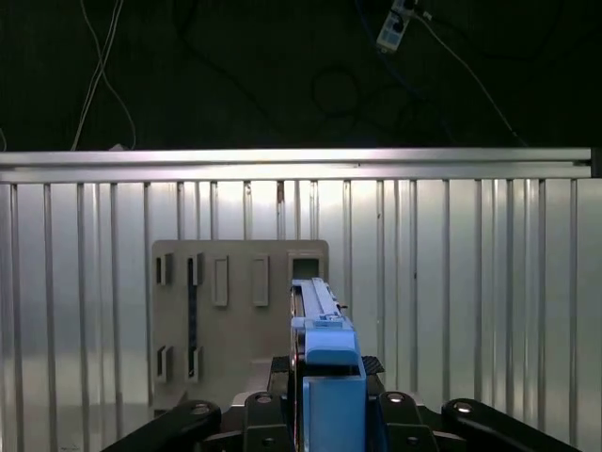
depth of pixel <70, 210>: 44 cm
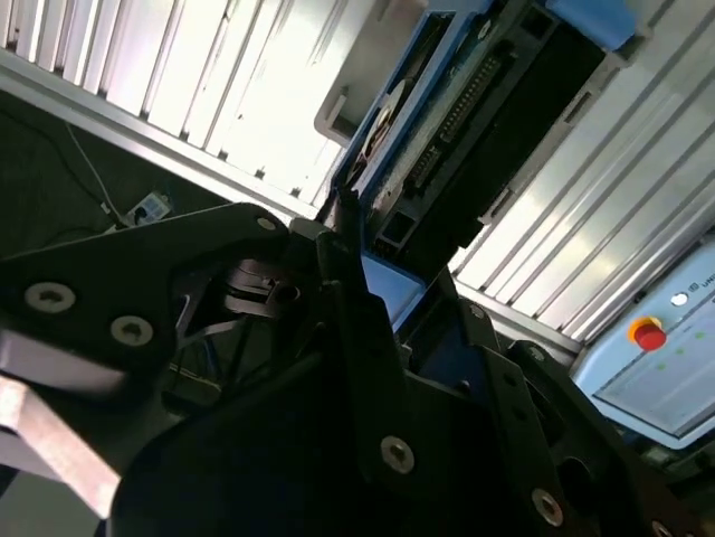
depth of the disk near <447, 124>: 10 cm
